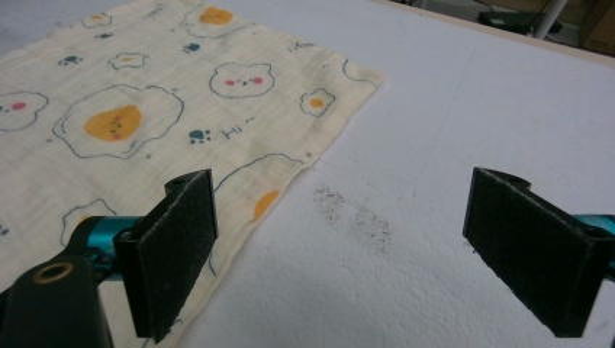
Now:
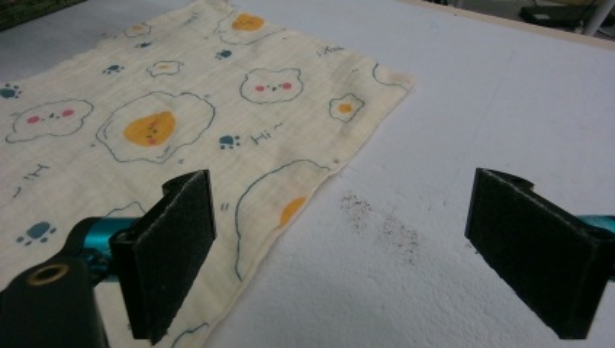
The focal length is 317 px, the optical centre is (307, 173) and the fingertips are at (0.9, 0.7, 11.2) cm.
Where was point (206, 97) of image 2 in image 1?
[174, 91]
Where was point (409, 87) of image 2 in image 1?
[378, 83]
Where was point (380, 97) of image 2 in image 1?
[351, 92]
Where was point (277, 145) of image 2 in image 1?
[249, 139]
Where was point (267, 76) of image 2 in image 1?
[237, 70]
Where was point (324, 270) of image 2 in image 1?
[298, 261]
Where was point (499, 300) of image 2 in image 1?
[465, 283]
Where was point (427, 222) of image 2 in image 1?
[397, 212]
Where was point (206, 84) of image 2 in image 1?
[174, 78]
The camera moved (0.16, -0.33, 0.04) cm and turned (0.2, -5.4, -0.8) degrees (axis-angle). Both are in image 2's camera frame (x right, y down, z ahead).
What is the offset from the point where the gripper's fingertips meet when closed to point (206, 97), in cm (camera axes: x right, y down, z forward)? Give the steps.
Same point in image 1: (174, 91)
Lens distortion: small
Corrected for the turn = (174, 91) rotated by (-0.2, 5.4, 0.8) degrees = (209, 93)
Parallax in y = 93 - 97 = -4 px, too small to triangulate
Estimated depth ≈ 25.2 cm
Right of the camera = (x - centre x) · depth / focal length = (206 - 307) · 25.2 / 317 = -8.0 cm
Down from the camera = (y - centre y) · depth / focal length = (97 - 173) · 25.2 / 317 = -6.0 cm
From the fingertips = (right, down, depth) - fingertips = (-8.0, -6.0, 25.2) - (0.9, 0.7, 11.2) = (-8.9, -6.7, 14.0) cm
Between the fingers? no
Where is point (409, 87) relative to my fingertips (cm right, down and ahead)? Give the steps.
Same point in image 1: (378, 83)
Lens distortion: small
Corrected for the turn = (378, 83) rotated by (-0.2, 5.4, 0.8) degrees = (411, 83)
Parallax in y = 83 - 87 = -4 px, too small to triangulate
Estimated depth ≈ 25.5 cm
Right of the camera = (x - centre x) · depth / focal length = (409 - 307) · 25.5 / 317 = 8.2 cm
Down from the camera = (y - centre y) · depth / focal length = (87 - 173) · 25.5 / 317 = -6.9 cm
From the fingertips = (right, down, depth) - fingertips = (8.2, -6.9, 25.5) - (0.9, 0.7, 11.2) = (7.3, -7.6, 14.3) cm
Between the fingers? no
